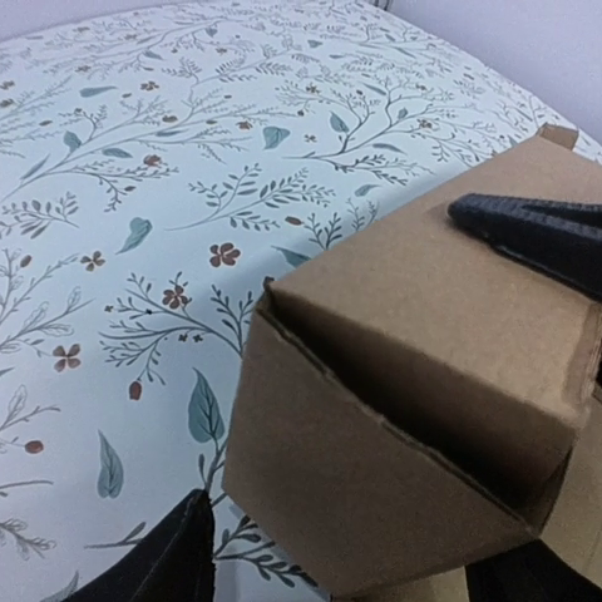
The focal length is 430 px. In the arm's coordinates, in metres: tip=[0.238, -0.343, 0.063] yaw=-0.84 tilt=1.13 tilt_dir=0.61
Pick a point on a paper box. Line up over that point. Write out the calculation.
Paper box: at (444, 326)
Where the gripper would land: (341, 515)
Error right in the image: about -0.003 m
Error up in the image: about 0.013 m
Image right, in the arm's axes = (cos(yaw), sin(yaw)) = (cos(-0.84), sin(-0.84)) = (0.667, -0.745)
Image up, in the arm's axes = (-sin(yaw), cos(yaw)) = (0.745, 0.667)
Move = error right * image right + error up * image up = -0.003 * (0.667, -0.745) + 0.013 * (0.745, 0.667) = (0.008, 0.011) m
Target = tip + move = (0.238, -0.343) + (0.008, 0.011) = (0.246, -0.332) m
Length of the move = sqrt(0.008^2 + 0.011^2) = 0.014 m
Lined up to begin with (within 0.02 m)? 0.014 < 0.02, so yes
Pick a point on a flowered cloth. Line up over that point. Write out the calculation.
Flowered cloth: at (93, 188)
Where the gripper would land: (341, 515)
Error right in the image: about -0.137 m
Error up in the image: about 0.168 m
Image right, in the arm's axes = (cos(yaw), sin(yaw)) = (cos(-0.84), sin(-0.84)) = (0.667, -0.745)
Image up, in the arm's axes = (-sin(yaw), cos(yaw)) = (0.745, 0.667)
Move = error right * image right + error up * image up = -0.137 * (0.667, -0.745) + 0.168 * (0.745, 0.667) = (0.034, 0.214) m
Target = tip + move = (0.238, -0.343) + (0.034, 0.214) = (0.272, -0.129) m
Length of the move = sqrt(0.034^2 + 0.214^2) = 0.217 m
Lined up to begin with (within 0.02 m)? 0.217 >= 0.02, so no
